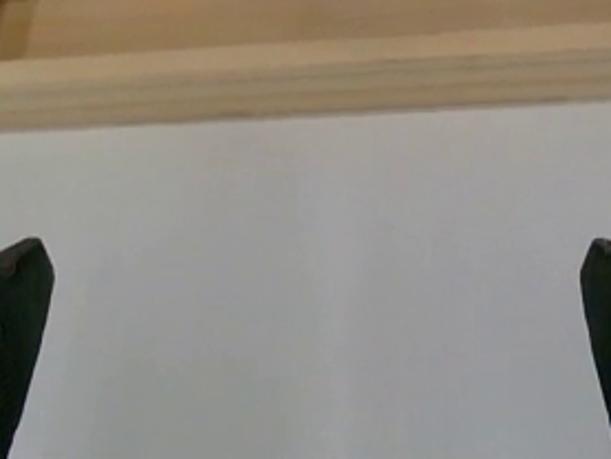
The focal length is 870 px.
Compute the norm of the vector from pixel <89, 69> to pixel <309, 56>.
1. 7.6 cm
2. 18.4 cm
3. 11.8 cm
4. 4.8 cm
3

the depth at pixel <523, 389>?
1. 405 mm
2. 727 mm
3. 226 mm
1

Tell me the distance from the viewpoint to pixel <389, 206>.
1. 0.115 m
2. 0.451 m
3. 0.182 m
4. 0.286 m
2

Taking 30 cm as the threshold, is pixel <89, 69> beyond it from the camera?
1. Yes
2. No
1

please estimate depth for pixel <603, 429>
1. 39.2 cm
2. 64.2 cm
1

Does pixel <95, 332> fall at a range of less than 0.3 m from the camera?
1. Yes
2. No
2

